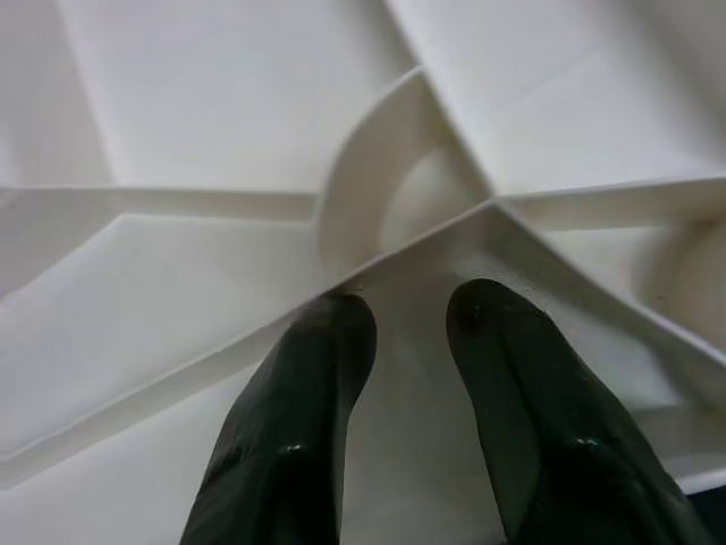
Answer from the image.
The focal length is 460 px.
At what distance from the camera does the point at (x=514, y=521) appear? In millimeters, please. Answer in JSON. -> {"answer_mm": 64}
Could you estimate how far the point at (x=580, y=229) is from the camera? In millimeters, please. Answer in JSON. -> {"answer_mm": 102}
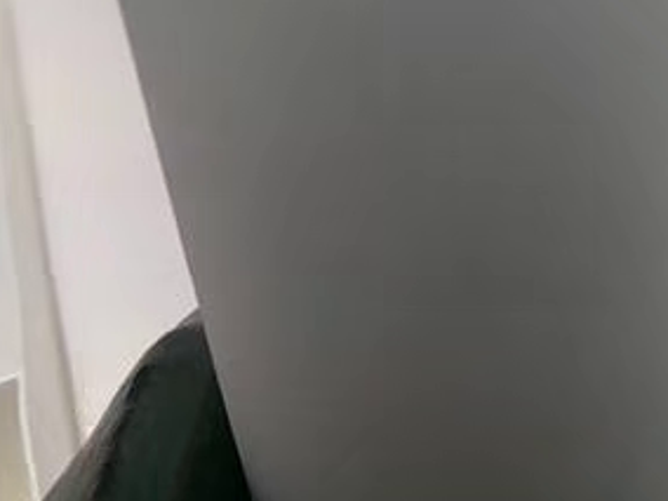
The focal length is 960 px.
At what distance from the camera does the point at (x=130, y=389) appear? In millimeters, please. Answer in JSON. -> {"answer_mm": 77}
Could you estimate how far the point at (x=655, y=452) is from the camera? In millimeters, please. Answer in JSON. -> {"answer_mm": 57}
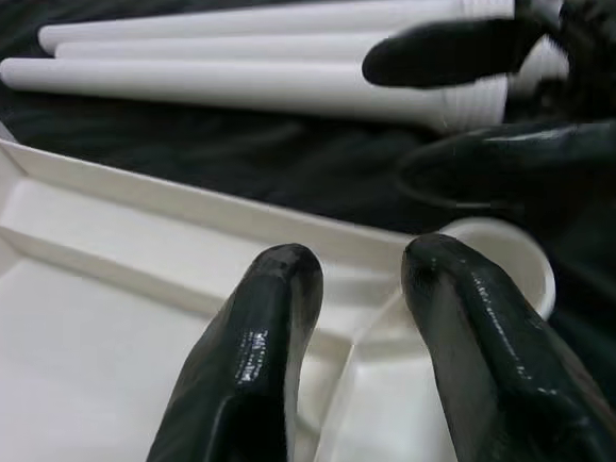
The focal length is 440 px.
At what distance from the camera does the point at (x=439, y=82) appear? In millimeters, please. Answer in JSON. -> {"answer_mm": 191}
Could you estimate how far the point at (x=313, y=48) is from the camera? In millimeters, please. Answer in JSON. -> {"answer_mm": 278}
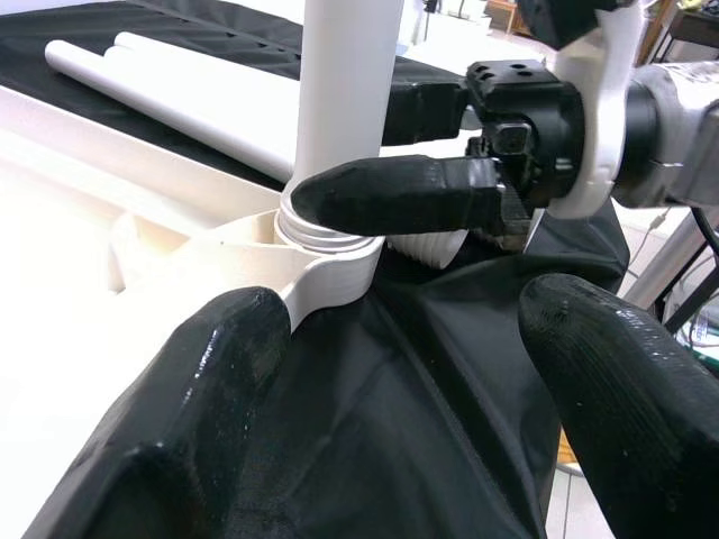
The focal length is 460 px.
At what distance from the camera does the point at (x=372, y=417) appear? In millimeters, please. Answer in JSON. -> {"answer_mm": 166}
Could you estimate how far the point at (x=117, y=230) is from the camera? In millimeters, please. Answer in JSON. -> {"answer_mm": 200}
